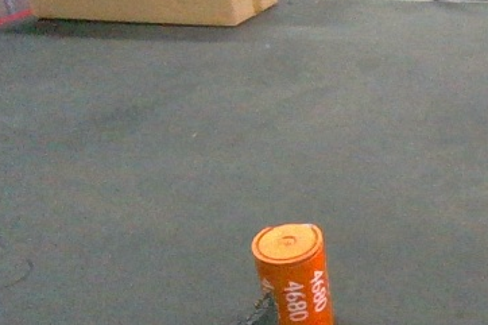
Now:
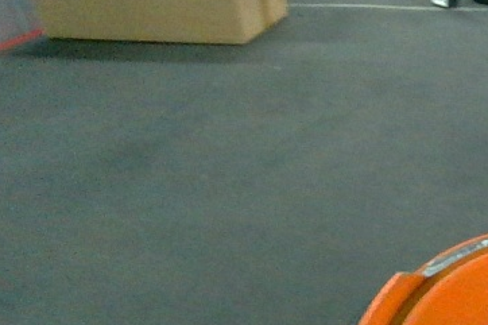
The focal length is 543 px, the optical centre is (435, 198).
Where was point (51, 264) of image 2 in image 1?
[40, 207]
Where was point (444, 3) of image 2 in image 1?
out of view
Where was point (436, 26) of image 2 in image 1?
[424, 14]
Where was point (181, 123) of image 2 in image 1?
[171, 91]
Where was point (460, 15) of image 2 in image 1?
[448, 5]
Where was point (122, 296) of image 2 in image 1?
[111, 233]
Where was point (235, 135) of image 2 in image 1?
[225, 101]
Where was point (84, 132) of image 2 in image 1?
[73, 97]
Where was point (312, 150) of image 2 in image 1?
[301, 114]
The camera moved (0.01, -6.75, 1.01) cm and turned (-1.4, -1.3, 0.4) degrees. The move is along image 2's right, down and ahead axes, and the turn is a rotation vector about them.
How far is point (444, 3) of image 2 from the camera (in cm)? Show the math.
Match in image 1: out of view, so can't triangulate
Depth by eye ~ 140.9 cm
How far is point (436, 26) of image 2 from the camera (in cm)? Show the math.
Match in image 1: (424, 14)
Lens distortion: small
Without the rotation = (424, 14) rotated by (1.4, 1.3, -0.4) degrees = (435, -1)
Disparity in y = -1 - 26 = -27 px
Pixels from centre = -1 - 198 = -199 px
Depth = (focal length * move down - pixels from centre * move ahead) / disparity = (543 * (-6.75) - (-199) * 1.01) / (-27) = (-3665.25 - (-200.99)) / (-27) = -3464.26 / (-27) = 128.3 cm
